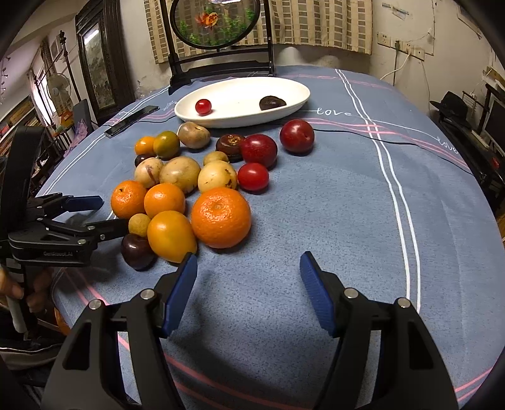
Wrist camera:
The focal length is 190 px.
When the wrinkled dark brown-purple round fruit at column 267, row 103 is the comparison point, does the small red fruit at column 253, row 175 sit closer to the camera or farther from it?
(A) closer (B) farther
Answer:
A
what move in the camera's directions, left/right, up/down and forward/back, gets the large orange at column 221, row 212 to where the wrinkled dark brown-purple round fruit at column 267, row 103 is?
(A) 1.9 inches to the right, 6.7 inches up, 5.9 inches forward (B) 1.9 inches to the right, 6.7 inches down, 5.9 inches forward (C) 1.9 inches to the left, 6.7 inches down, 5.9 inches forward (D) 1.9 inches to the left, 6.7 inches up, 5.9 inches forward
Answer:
A
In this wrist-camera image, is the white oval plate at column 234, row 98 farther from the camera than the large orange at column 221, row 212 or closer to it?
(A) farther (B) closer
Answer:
A
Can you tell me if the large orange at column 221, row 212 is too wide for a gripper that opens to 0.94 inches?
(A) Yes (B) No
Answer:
A
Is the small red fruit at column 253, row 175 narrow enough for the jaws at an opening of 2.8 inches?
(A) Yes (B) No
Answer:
A
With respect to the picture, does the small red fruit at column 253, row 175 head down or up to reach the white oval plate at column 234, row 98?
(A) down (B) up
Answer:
B
